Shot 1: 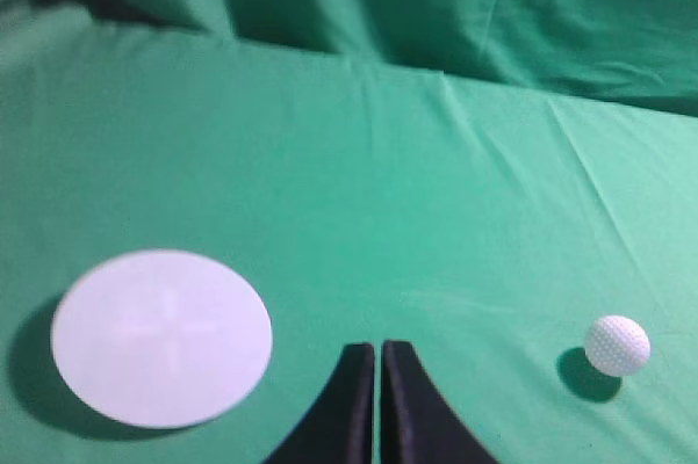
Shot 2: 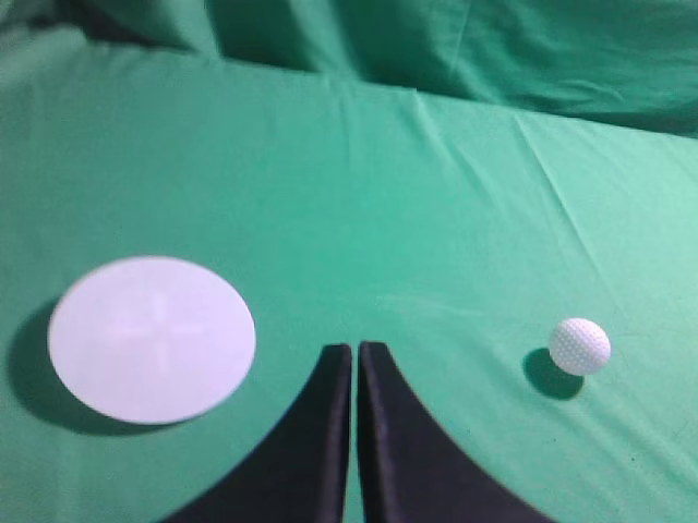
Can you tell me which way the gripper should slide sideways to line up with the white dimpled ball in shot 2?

right

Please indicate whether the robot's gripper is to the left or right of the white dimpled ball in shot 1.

left

